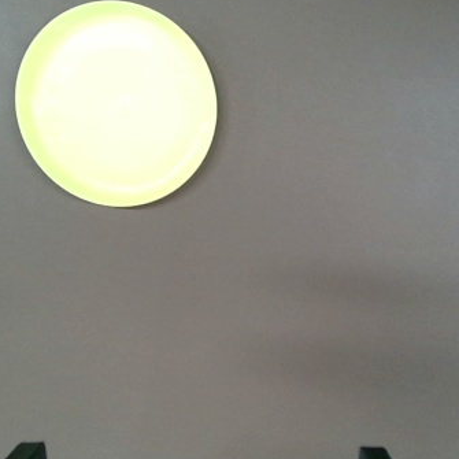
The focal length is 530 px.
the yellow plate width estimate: 18.4 centimetres
